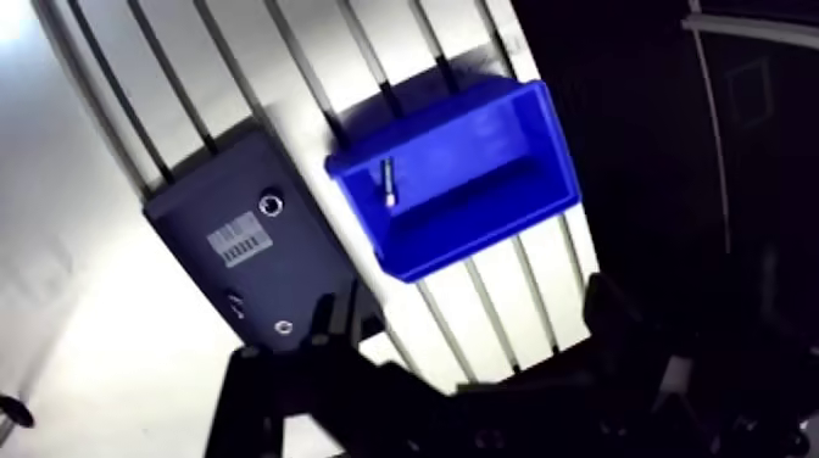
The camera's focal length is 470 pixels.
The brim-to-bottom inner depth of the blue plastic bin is 0.071 m.
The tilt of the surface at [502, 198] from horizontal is 82 deg.
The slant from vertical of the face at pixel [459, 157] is 88 deg.
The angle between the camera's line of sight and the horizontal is 65 deg.
